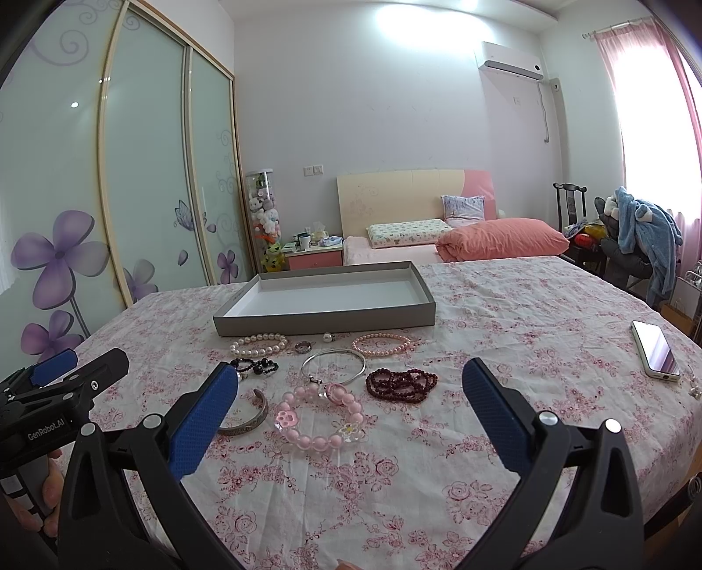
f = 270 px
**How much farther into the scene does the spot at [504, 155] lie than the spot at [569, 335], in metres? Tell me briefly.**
My estimate is 1.93 m.

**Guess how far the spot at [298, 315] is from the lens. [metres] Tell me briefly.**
0.36 m from the camera.

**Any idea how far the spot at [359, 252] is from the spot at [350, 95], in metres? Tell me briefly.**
About 1.49 m, straight-line.

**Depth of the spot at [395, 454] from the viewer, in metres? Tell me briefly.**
It's about 0.18 m away.

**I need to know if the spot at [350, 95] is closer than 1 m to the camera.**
No.

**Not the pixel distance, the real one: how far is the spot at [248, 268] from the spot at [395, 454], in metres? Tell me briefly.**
About 2.43 m.

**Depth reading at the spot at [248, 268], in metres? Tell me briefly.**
The depth is 2.39 m.

